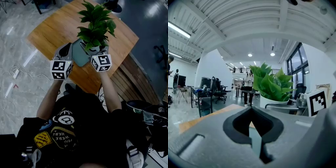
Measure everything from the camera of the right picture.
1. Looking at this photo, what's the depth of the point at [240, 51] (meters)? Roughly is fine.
About 5.93 meters.
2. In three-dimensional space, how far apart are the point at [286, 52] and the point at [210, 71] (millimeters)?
About 6885 millimeters.
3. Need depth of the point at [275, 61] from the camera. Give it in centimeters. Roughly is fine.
About 655 centimeters.
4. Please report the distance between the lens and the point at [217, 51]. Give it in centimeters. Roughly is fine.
About 295 centimeters.
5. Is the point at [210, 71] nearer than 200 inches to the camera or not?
Yes.
